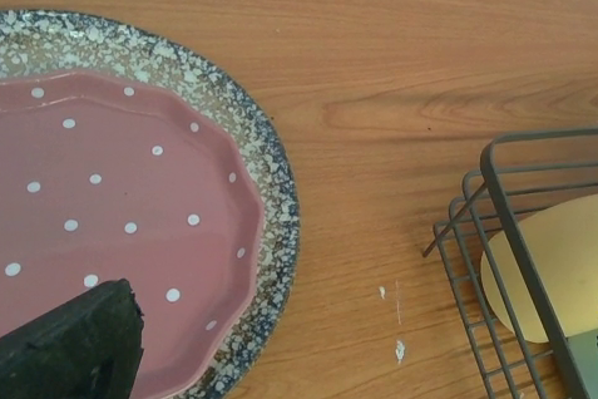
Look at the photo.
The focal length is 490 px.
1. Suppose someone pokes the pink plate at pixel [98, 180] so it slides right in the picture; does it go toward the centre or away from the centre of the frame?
Toward the centre.
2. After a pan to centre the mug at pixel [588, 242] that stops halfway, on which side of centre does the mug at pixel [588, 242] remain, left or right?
Right.
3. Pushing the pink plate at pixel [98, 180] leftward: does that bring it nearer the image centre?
No.
